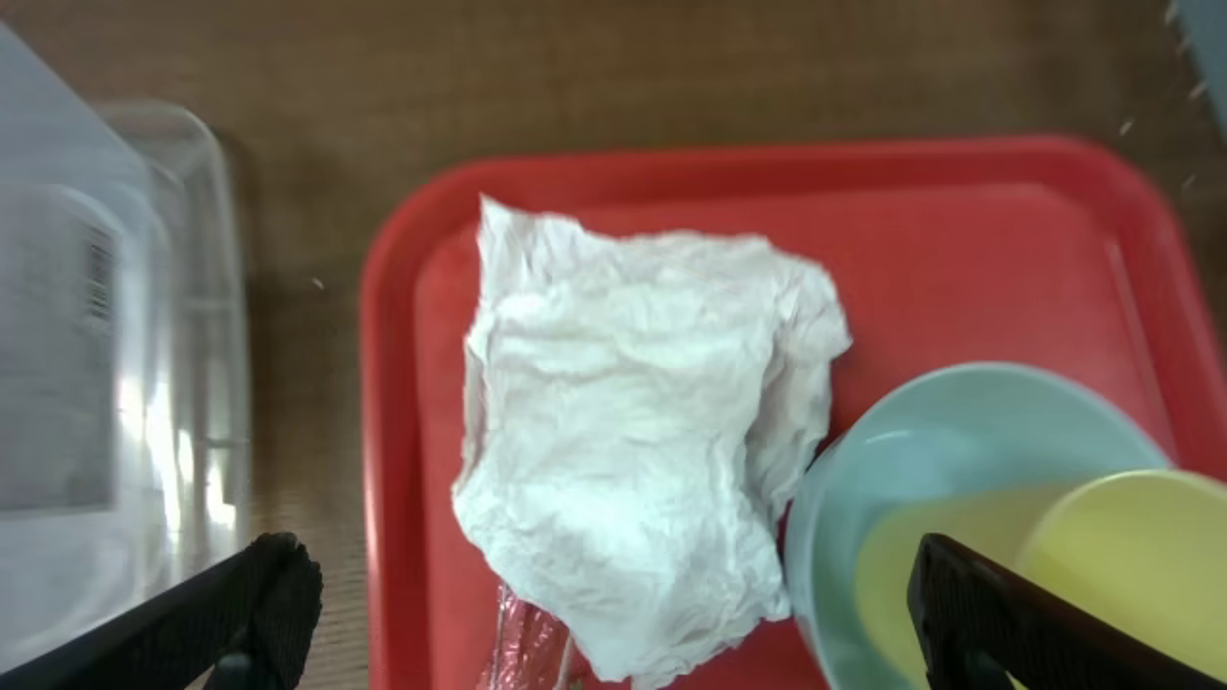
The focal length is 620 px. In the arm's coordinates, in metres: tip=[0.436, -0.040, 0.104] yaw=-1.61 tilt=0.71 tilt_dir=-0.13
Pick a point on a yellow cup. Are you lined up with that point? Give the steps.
Yellow cup: at (1114, 539)
Spot straight below the gripper: (587, 537)
Gap right in the image ≈ 0.128 m
Gap up in the image ≈ 0.002 m
Image right, in the arm's axes = (cos(yaw), sin(yaw)) = (cos(-1.61), sin(-1.61)) = (-0.039, -0.999)
Image up, in the arm's axes = (-sin(yaw), cos(yaw)) = (0.999, -0.039)
Move = gap right * image right + gap up * image up = 0.128 * (-0.039, -0.999) + 0.002 * (0.999, -0.039) = (-0.003, -0.128) m
New position = tip + move = (0.436, -0.040) + (-0.003, -0.128) = (0.433, -0.168) m
Distance to move = sqrt((-0.003)^2 + (-0.128)^2) = 0.128 m
Lined up (within 0.02 m)? 0.128 >= 0.02, so no
